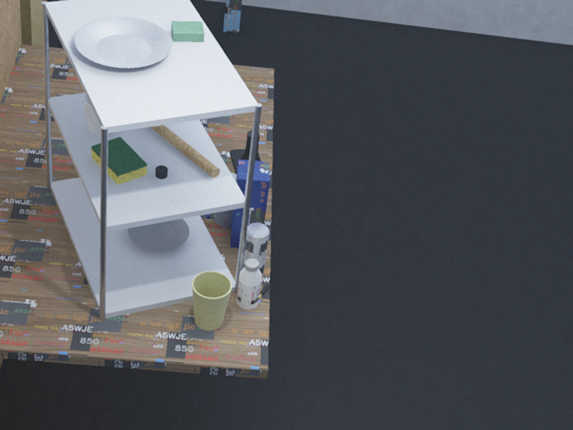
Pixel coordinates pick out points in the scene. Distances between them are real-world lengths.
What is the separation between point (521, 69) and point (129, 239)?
9.476 feet

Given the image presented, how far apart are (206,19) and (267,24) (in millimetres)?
276

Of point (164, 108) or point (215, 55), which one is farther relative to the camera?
point (215, 55)

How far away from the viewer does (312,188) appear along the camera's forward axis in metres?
4.233

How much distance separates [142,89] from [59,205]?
58.1 centimetres

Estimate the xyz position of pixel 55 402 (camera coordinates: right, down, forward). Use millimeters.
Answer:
(-679, 551, 3318)

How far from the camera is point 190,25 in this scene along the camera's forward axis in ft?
7.906

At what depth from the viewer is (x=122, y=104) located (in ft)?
7.207

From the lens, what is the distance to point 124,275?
100.52 inches

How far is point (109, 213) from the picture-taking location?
7.642 ft

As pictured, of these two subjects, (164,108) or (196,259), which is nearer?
(164,108)

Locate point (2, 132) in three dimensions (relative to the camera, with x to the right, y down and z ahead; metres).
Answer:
(-0.738, -0.213, 2.932)

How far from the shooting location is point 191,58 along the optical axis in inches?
92.63

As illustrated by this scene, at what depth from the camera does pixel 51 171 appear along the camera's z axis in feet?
9.023

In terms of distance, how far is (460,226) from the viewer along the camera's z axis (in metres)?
4.158

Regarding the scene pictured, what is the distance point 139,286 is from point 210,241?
0.229m

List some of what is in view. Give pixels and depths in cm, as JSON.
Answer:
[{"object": "box", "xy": [188, 31], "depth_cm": 238.9}]

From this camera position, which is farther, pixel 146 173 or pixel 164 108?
pixel 146 173
